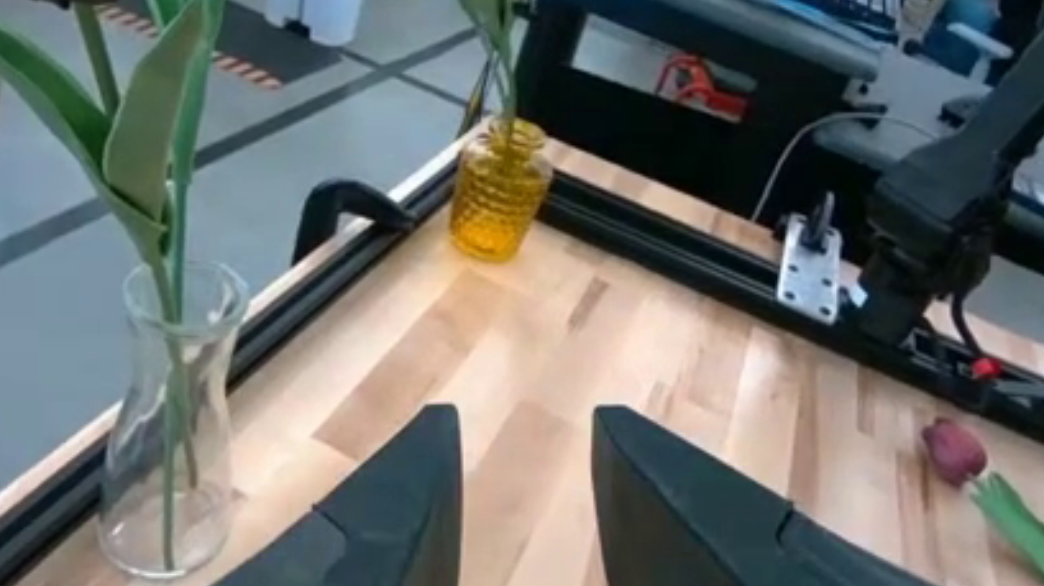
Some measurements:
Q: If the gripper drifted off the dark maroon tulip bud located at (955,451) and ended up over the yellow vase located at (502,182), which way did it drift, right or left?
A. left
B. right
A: A
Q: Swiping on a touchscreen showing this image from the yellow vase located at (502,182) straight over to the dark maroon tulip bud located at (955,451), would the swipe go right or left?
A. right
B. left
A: A
